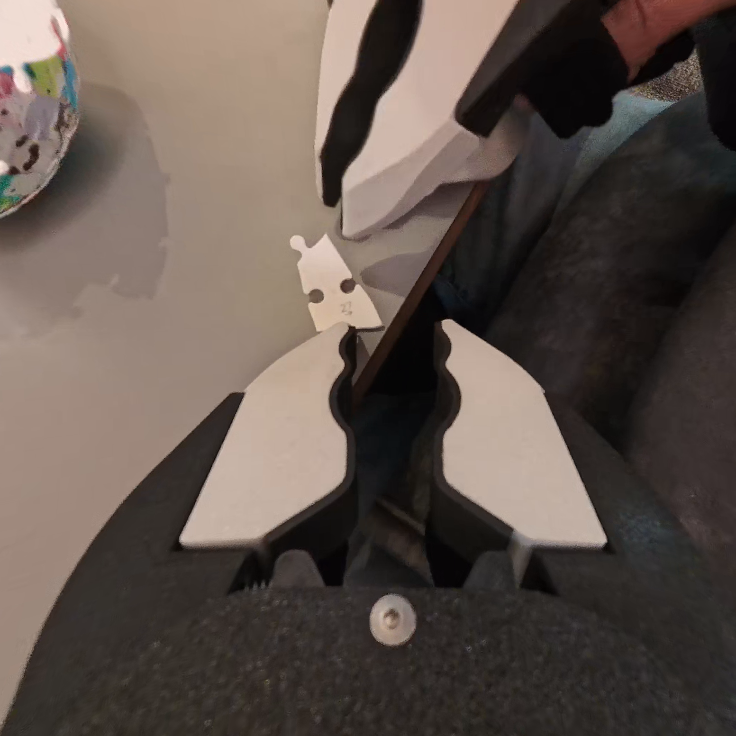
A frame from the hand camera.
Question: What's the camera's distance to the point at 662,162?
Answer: 179 millimeters

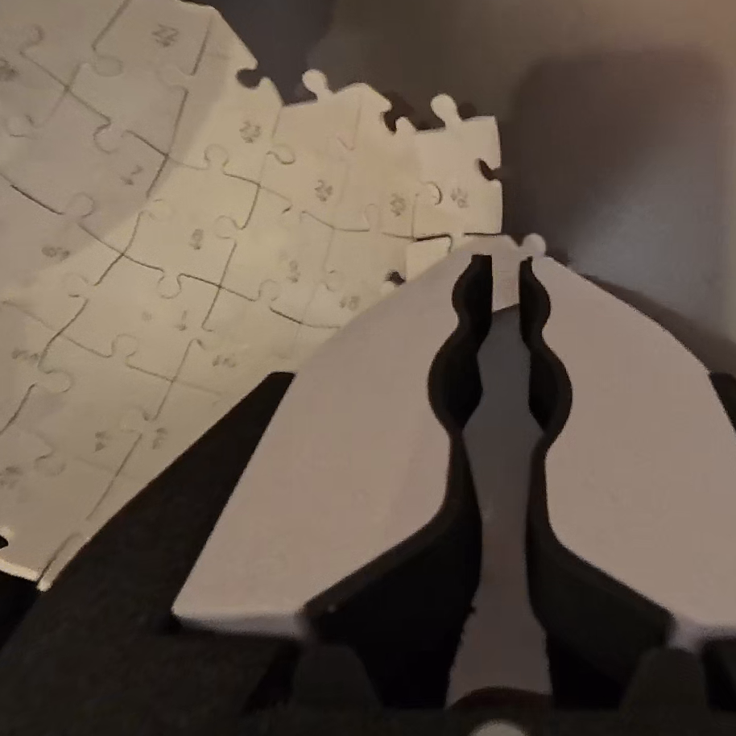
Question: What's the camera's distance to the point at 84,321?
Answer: 160 millimeters

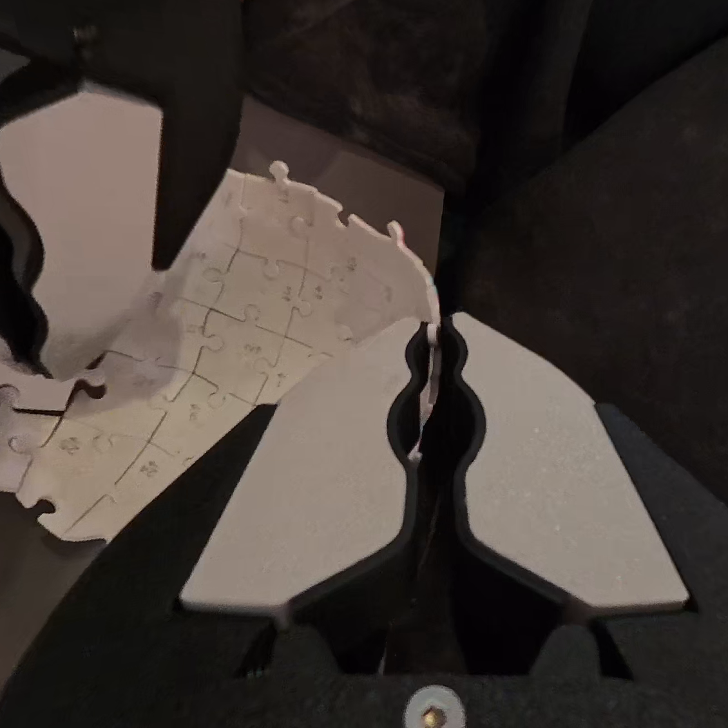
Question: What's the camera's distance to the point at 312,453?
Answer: 87 millimeters

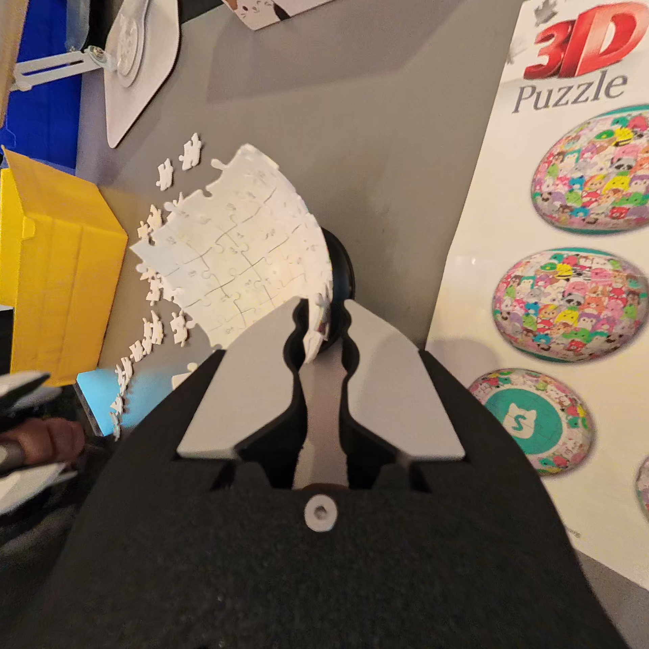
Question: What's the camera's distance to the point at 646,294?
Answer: 94 millimeters

